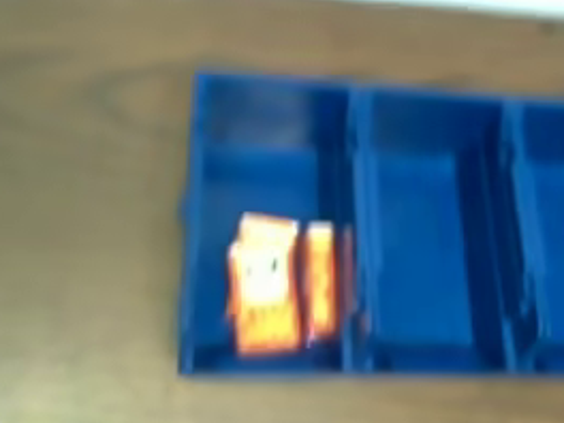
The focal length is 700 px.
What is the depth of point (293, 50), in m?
0.520
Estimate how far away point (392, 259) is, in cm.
46.8
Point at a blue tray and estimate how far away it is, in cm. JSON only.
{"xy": [494, 195], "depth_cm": 44.2}
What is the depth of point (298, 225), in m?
0.462
